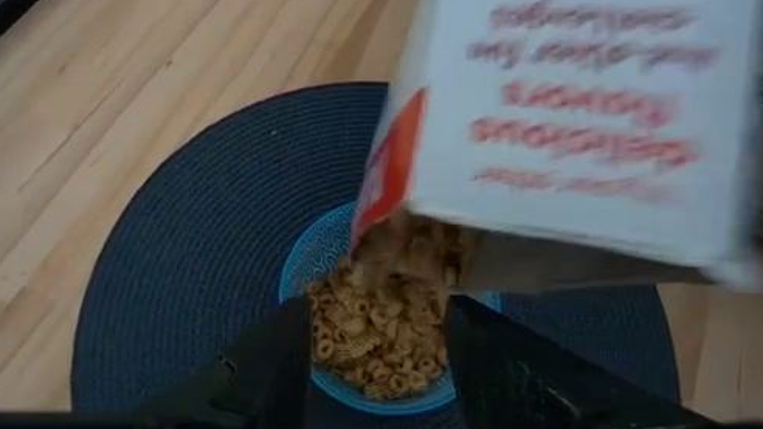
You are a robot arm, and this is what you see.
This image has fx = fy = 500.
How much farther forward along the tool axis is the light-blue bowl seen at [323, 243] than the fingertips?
17.2cm

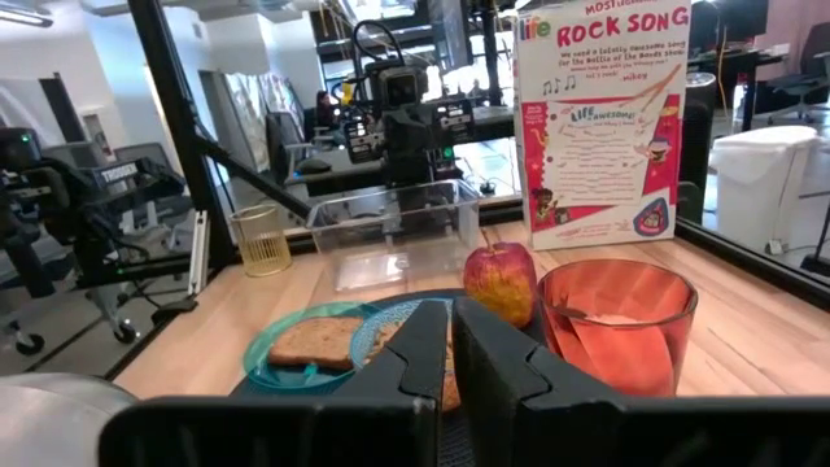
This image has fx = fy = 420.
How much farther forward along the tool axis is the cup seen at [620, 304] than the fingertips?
15.8cm

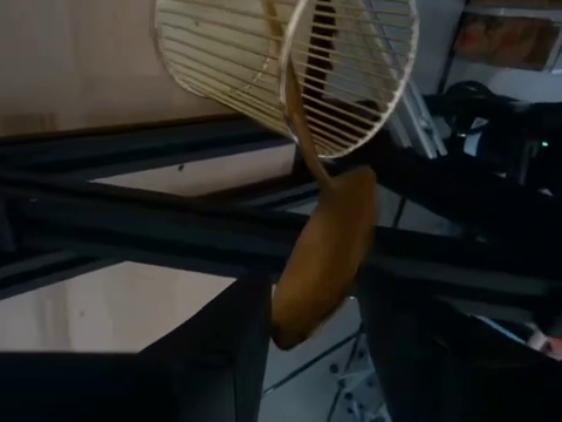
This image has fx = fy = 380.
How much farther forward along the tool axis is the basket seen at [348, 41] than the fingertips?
17.1cm

